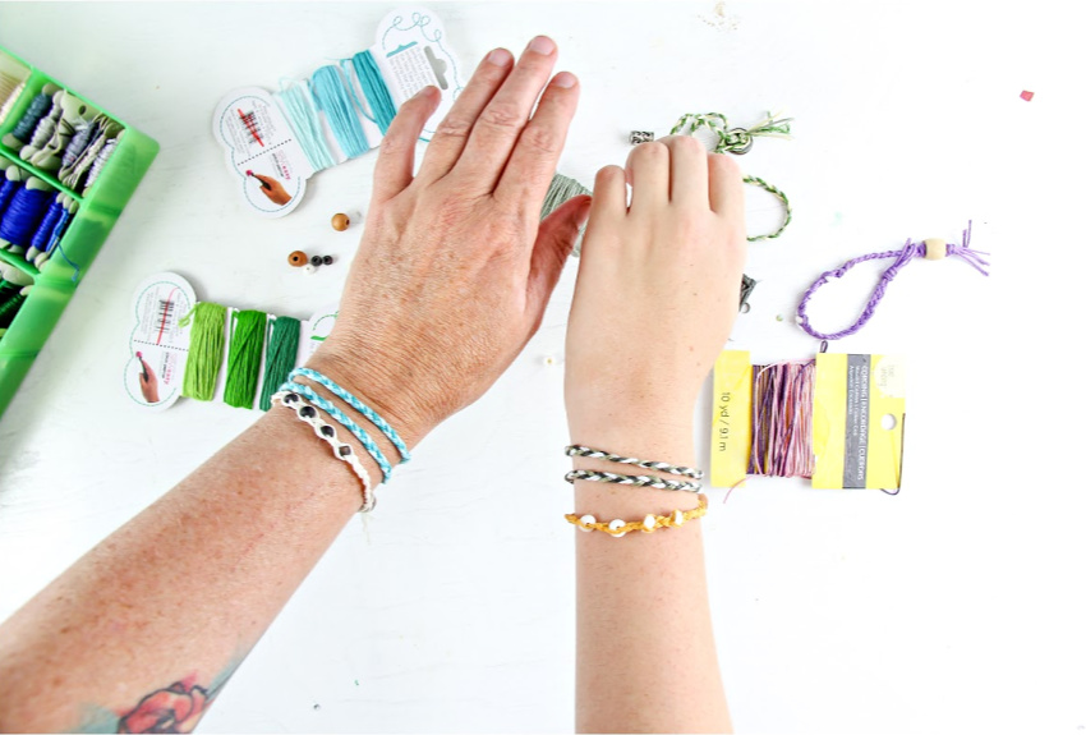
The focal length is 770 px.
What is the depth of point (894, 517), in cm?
42.6
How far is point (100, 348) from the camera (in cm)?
45.3
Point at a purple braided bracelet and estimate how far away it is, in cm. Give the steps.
Location: (886, 279)
Edge pixels: (796, 320), (970, 235)
Apparent size = √((970 − 796)² + (320 − 235)²) = 194 px
Actual size ≈ 10.5 cm
Depth = focal length × actual size ÷ apparent size = 770 × 10.5 ÷ 194 = 41.7 cm
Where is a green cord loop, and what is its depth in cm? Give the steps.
Location: (741, 147)
Edge pixels: (711, 113), (791, 220)
Apparent size = √((791 − 711)² + (220 − 113)²) = 134 px
Actual size ≈ 7.3 cm
Depth = focal length × actual size ÷ apparent size = 770 × 7.3 ÷ 134 = 41.9 cm
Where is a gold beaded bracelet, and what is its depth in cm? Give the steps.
Location: (640, 524)
Edge pixels: (566, 519), (704, 514)
Apparent size = √((704 − 566)² + (519 − 514)²) = 138 px
Actual size ≈ 5.3 cm
Depth = focal length × actual size ÷ apparent size = 770 × 5.3 ÷ 138 = 29.6 cm
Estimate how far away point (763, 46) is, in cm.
42.1
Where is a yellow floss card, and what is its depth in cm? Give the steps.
Location: (837, 419)
Edge pixels: (714, 419), (903, 422)
Apparent size = √((903 − 714)² + (422 − 419)²) = 189 px
Actual size ≈ 10.4 cm
Depth = focal length × actual size ÷ apparent size = 770 × 10.4 ÷ 189 = 42.4 cm
